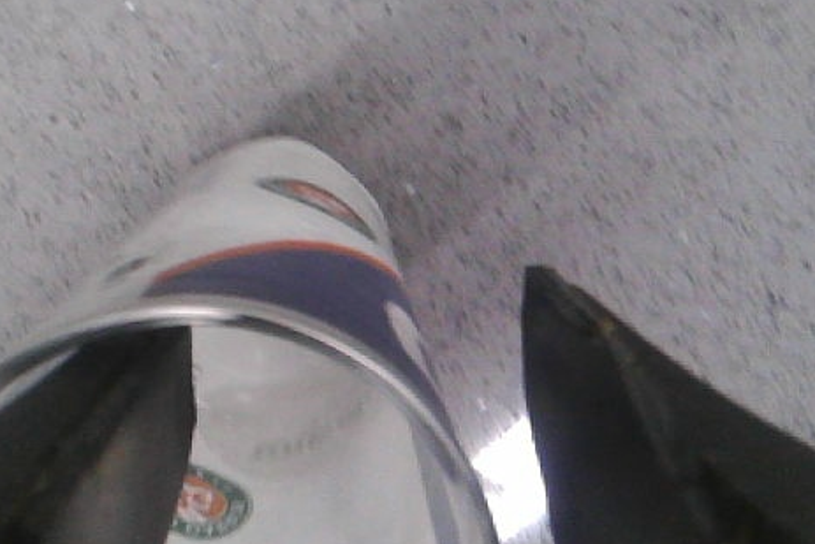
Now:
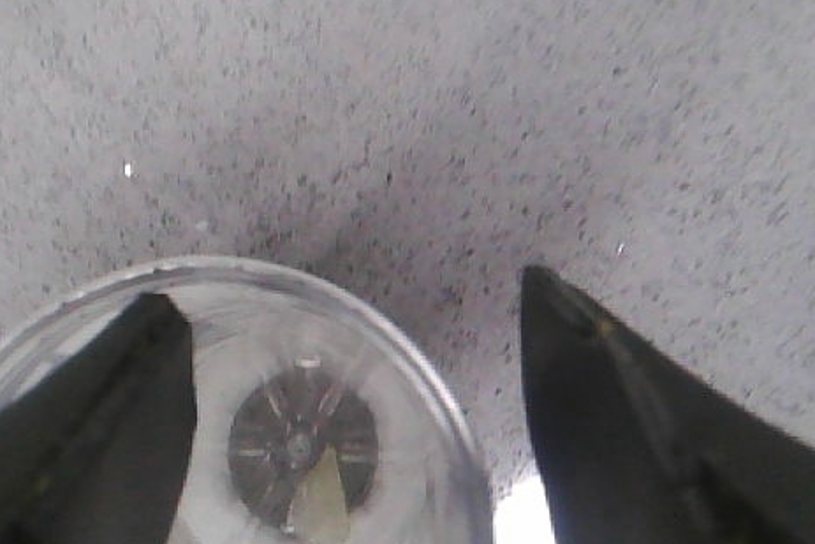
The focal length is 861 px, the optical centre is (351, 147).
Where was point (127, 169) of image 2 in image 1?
[128, 4]
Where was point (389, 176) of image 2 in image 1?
[385, 7]
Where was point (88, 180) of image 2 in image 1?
[91, 15]
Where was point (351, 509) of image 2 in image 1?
hidden
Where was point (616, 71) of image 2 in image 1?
out of view
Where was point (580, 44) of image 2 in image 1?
out of view
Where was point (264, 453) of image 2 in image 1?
hidden
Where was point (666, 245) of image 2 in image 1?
[657, 66]
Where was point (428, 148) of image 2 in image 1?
out of view
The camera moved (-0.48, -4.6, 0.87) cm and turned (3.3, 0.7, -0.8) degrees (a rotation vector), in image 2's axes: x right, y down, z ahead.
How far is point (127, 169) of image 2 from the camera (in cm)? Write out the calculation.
Match in image 1: (128, 4)
Lens distortion: small
With the camera's turn undone = (128, 4) rotated by (-3.3, -0.7, 0.8) degrees = (120, 51)
Parallax in y = 51 - 169 = -118 px
Pixels from centre = 51 - 147 = -96 px
Depth = (focal length * move down - pixels from centre * move ahead) / parallax = (861 * (-4.6) - (-96) * 0.87) / (-118) = (-3960.6 - (-83.52)) / (-118) = -3877.08 / (-118) = 32.9 cm
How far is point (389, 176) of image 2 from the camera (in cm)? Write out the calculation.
Match in image 1: (385, 7)
Lens distortion: small
With the camera's turn undone = (385, 7) rotated by (-3.3, -0.7, 0.8) degrees = (376, 58)
Parallax in y = 58 - 176 = -118 px
Pixels from centre = 58 - 147 = -89 px
Depth = (focal length * move down - pixels from centre * move ahead) / parallax = (861 * (-4.6) - (-89) * 0.87) / (-118) = (-3960.6 - (-77.43)) / (-118) = -3883.17 / (-118) = 32.9 cm
